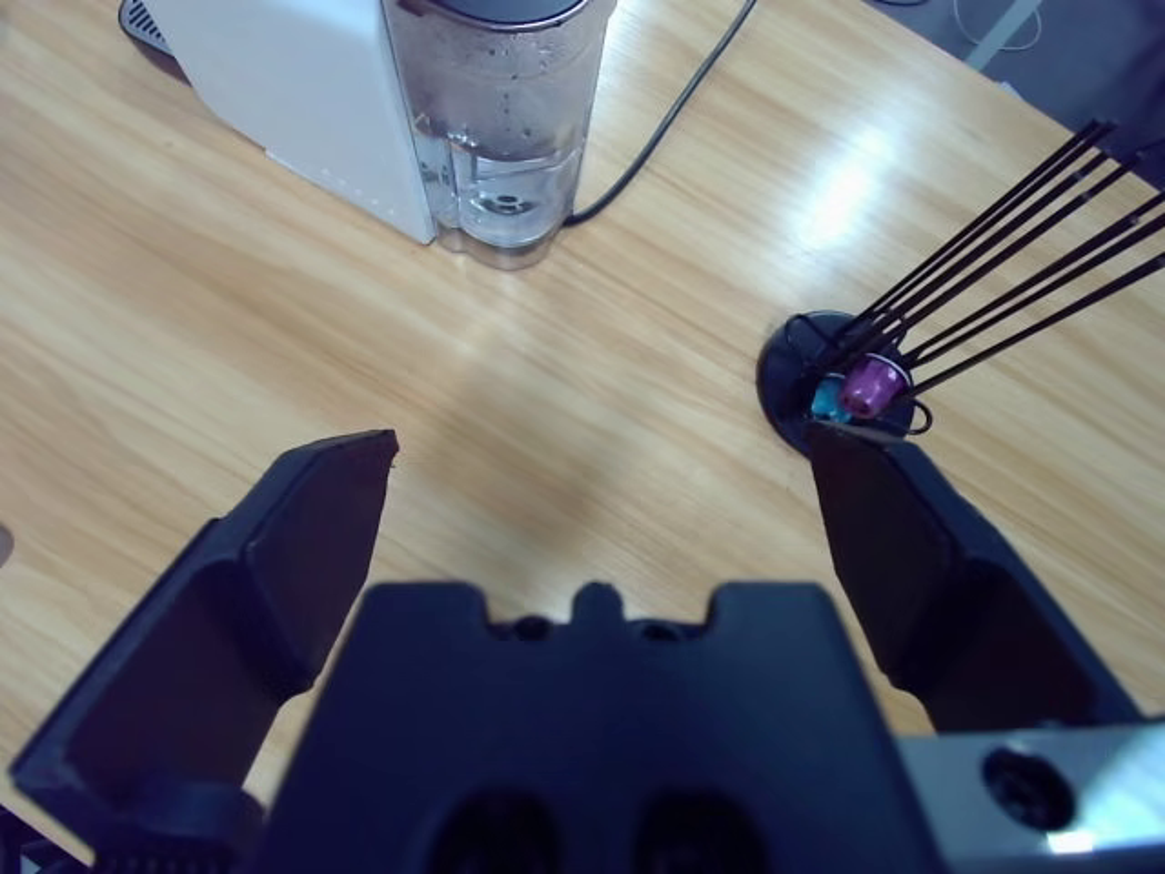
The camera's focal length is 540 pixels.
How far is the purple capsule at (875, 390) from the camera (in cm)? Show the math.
Actual size: about 2.6 cm
Endpoints: (854, 369), (889, 404)
Apparent size = sqrt((889 - 854)^2 + (404 - 369)^2) = 49 px
Depth = focal length * actual size / apparent size = 540 * 2.6 / 49 = 28.7 cm
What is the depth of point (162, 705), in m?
0.061
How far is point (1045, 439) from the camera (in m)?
0.387
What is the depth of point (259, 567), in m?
0.073
